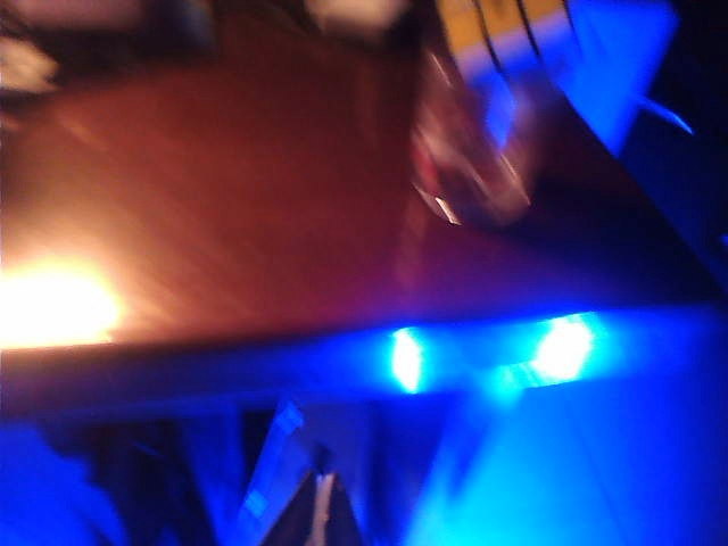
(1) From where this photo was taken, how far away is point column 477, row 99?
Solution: 27.9cm
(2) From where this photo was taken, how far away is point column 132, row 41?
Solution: 46.2cm
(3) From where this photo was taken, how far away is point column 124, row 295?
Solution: 26.7cm
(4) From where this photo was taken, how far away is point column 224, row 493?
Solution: 63.2cm
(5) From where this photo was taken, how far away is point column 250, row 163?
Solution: 35.7cm
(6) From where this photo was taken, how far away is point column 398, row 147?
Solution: 38.2cm
